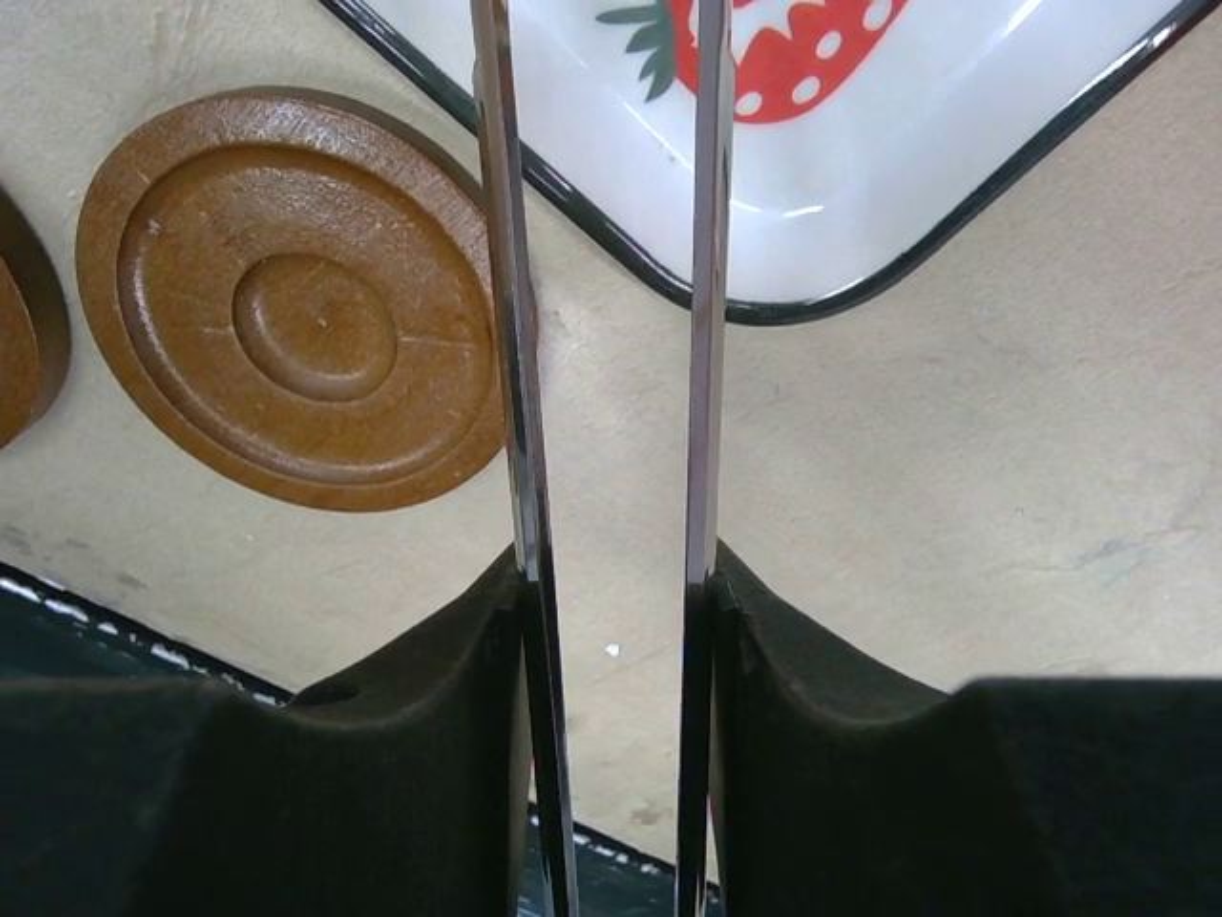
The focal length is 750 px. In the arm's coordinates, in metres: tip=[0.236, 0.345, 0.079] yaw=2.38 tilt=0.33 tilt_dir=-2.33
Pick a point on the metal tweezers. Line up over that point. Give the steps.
Metal tweezers: pixel (558, 810)
Going straight down, the gripper lands at: (620, 397)
Gap right in the image ≈ -0.010 m
Gap up in the image ≈ -0.020 m
Image right, in the arm's axes = (cos(yaw), sin(yaw)) = (cos(2.38), sin(2.38)) = (-0.724, 0.690)
Image up, in the arm's axes = (-sin(yaw), cos(yaw)) = (-0.690, -0.724)
Move = gap right * image right + gap up * image up = -0.010 * (-0.724, 0.690) + (-0.020) * (-0.690, -0.724) = (0.021, 0.008) m
Target = tip + move = (0.236, 0.345) + (0.021, 0.008) = (0.257, 0.353) m
Distance to move = sqrt(0.021^2 + 0.008^2) = 0.022 m
Lined up already (within 0.02 m)? 0.022 >= 0.02, so no
